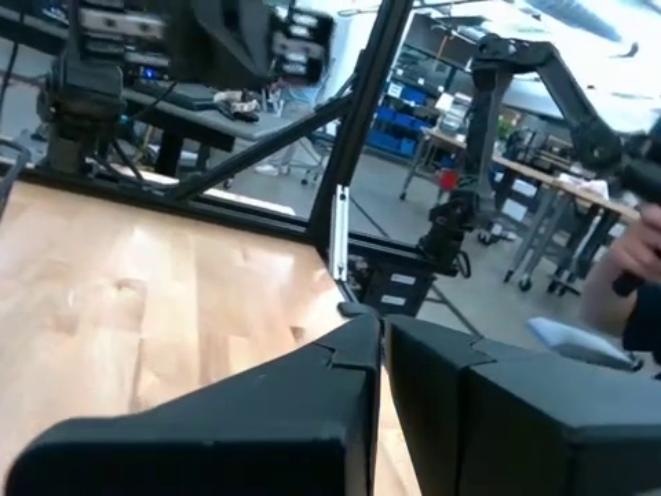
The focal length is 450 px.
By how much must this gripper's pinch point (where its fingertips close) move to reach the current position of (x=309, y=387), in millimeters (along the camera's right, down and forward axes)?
(-15, -2, -52)

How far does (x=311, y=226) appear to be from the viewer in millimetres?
713

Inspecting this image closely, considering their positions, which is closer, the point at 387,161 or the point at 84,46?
the point at 84,46

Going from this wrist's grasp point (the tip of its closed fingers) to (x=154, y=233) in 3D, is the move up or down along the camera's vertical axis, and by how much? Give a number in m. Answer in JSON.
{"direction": "up", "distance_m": 0.038}

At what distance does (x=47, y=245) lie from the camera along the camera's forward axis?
0.45 metres

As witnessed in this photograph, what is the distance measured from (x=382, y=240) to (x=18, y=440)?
0.63 metres

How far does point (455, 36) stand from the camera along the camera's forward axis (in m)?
4.79

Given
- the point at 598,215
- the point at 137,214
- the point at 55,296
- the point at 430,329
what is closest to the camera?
the point at 430,329

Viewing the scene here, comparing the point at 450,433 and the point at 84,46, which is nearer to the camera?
the point at 450,433

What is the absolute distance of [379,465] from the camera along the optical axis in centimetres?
32.5

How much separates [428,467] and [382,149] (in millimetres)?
5324

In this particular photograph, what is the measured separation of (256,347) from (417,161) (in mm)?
5012

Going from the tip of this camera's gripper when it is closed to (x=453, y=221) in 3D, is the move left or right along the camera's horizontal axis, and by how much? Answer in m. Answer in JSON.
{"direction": "right", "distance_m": 0.205}

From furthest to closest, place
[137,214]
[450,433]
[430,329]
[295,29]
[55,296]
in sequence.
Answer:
[137,214] → [55,296] → [295,29] → [430,329] → [450,433]

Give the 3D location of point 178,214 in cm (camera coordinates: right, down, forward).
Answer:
(-21.6, -4.8, 63.7)

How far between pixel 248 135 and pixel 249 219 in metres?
0.51

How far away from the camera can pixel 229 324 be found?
43.2 cm

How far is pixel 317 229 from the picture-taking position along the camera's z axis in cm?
71.0

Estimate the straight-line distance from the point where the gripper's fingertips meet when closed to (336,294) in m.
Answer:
0.48

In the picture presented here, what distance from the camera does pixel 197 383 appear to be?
1.118ft

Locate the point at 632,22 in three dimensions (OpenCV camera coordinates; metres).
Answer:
(2.885, -2.149, 4.185)

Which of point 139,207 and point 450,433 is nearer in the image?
point 450,433

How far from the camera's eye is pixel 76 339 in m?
0.34

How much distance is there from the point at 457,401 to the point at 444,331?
0.081 feet

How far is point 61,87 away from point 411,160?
4888 mm

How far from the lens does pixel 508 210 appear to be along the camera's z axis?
4.72m

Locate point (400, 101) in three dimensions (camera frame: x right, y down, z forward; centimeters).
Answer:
(78.7, -165.7, 504.2)
